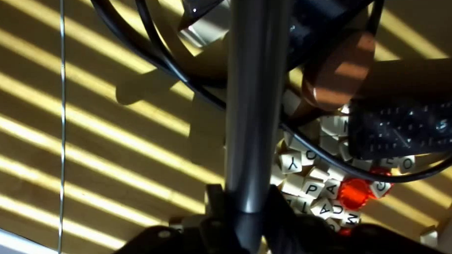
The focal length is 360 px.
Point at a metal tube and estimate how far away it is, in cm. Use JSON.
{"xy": [260, 1], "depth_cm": 10.2}
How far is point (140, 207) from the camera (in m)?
0.309
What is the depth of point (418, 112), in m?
0.323
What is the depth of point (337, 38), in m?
0.299
